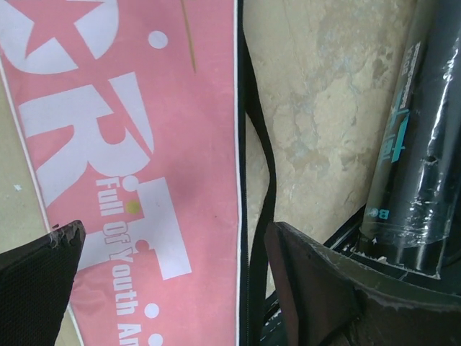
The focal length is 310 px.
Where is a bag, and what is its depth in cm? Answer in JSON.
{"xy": [124, 76], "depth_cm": 24.9}
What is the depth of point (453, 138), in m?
0.26
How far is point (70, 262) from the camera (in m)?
0.13
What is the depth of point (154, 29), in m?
0.25
